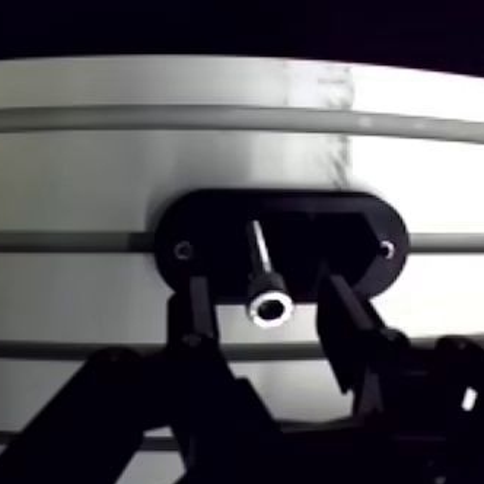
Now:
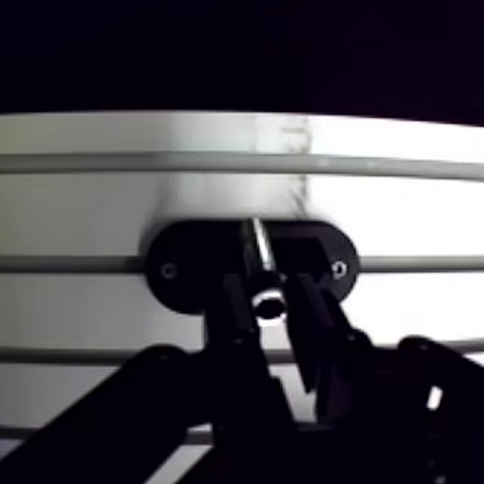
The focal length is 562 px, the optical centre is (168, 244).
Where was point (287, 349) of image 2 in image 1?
[318, 344]
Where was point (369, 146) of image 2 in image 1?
[419, 104]
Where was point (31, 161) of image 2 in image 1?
[15, 117]
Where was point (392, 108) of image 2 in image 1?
[445, 61]
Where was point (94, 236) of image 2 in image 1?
[91, 208]
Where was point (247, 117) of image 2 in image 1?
[277, 65]
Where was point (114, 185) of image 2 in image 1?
[116, 146]
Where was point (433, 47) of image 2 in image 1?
out of view
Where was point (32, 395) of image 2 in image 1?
[16, 394]
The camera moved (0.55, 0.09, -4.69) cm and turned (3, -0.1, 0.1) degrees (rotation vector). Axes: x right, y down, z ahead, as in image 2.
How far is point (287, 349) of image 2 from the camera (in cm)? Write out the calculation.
In image 1: (318, 344)
Lens distortion: too large to triangulate
Estimated depth: about 28.3 cm
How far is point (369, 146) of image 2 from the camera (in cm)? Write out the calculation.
In image 1: (419, 104)
Lens distortion: too large to triangulate
Estimated depth: about 25.9 cm
